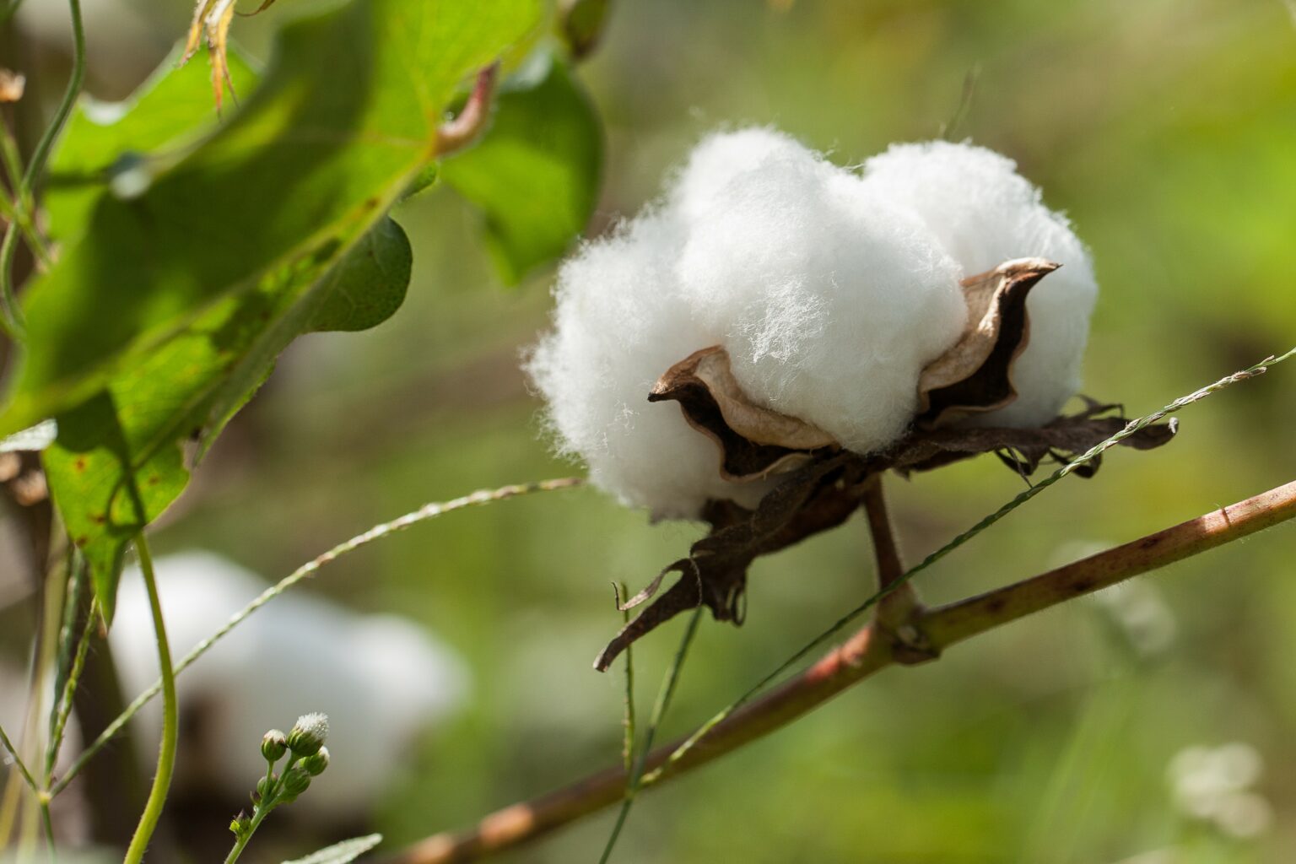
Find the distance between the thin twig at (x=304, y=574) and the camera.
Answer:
22.1 centimeters
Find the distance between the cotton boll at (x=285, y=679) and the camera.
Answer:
39.8 centimeters
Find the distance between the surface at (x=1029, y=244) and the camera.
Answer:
22.8 centimeters
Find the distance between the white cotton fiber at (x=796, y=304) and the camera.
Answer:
21.4 centimeters
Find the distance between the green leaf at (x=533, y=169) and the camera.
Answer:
31.1 centimeters
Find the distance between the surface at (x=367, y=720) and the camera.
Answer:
41.1 centimeters
